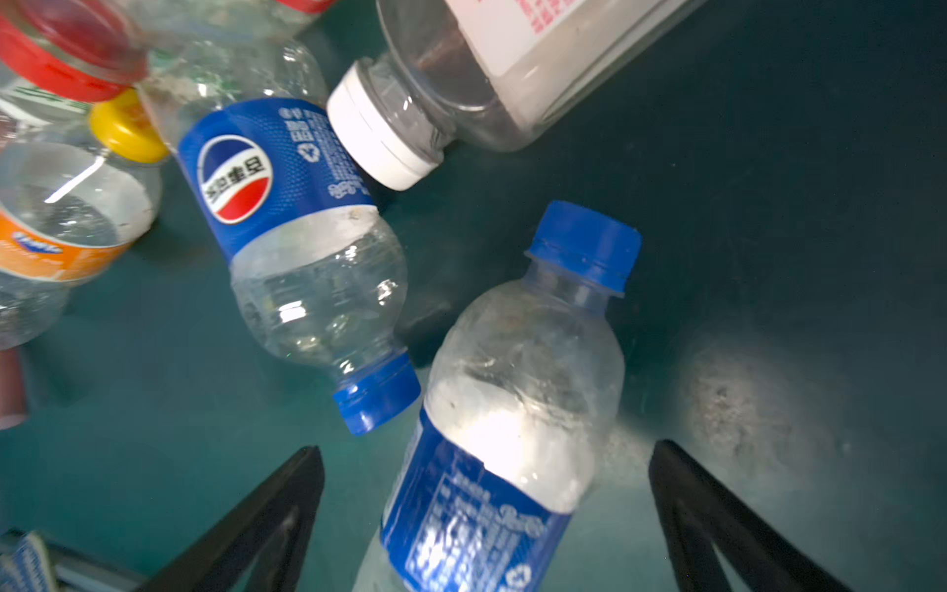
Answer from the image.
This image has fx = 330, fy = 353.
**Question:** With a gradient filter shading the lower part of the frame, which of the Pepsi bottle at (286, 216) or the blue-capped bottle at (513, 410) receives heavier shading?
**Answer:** the blue-capped bottle

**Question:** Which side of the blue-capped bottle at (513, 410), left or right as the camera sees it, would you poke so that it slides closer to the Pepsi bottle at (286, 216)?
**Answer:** right

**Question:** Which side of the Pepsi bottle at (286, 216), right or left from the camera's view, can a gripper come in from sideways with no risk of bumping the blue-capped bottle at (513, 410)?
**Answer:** left

